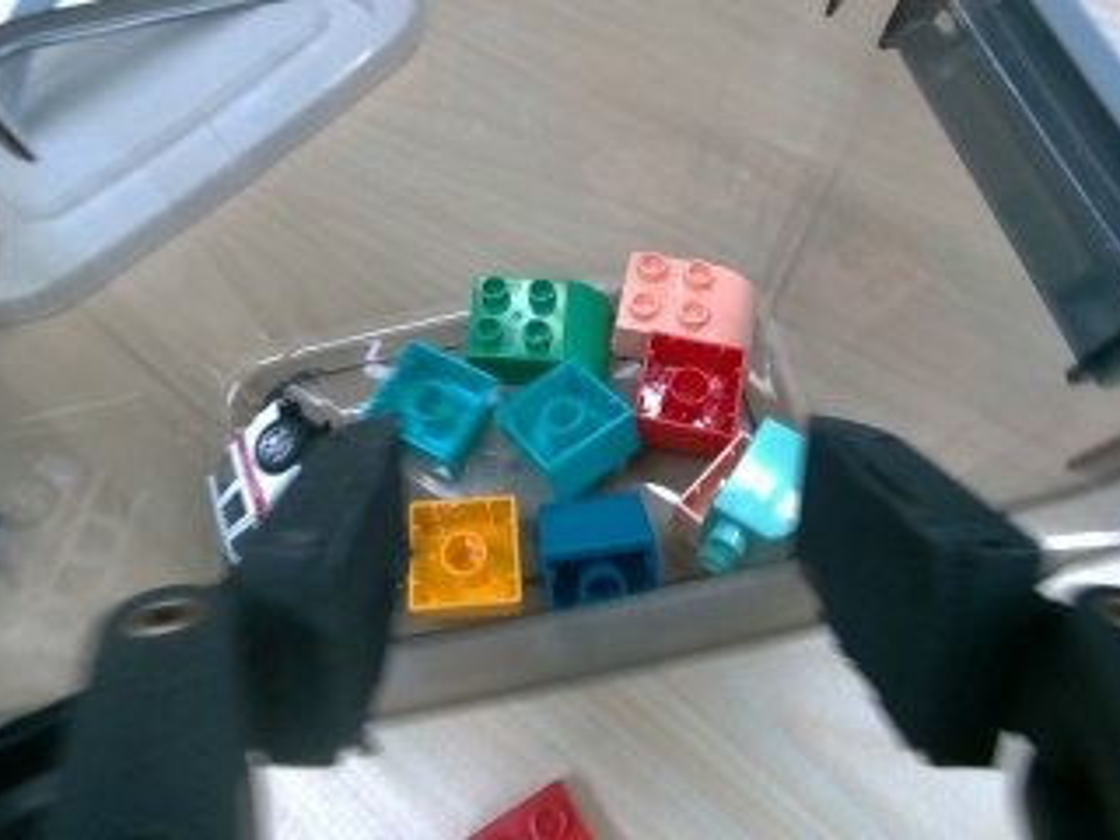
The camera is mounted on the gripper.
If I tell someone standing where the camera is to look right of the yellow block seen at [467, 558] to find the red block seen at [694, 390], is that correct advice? yes
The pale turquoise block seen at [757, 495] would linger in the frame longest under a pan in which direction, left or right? right
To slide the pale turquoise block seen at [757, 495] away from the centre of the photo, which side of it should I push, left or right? left
